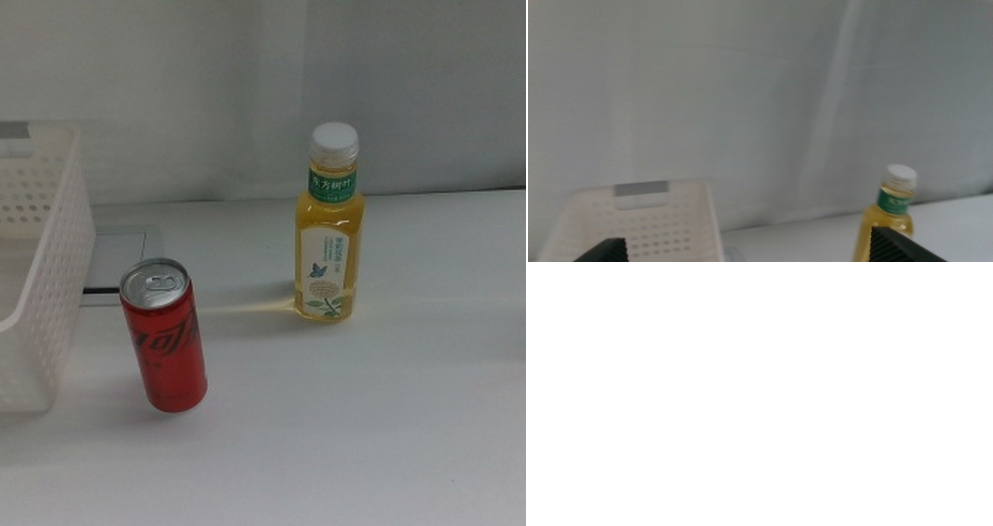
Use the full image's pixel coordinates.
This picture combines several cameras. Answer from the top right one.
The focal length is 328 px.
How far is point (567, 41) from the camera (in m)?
0.39
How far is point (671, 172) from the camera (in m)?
0.51
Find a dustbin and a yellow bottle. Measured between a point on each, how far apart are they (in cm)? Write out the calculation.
Dustbin: at (645, 219), depth: about 49.2 cm
Yellow bottle: at (888, 219), depth: about 39.3 cm
Gap in the image plane: about 32.5 cm
Depth gap = 49.2 - 39.3 = 9.9 cm
Straight-line distance = sqrt(gap in the image plane^2 + depth gap^2) = sqrt(32.5^2 + 9.9^2) = 34.0 cm
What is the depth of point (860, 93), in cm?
54.2
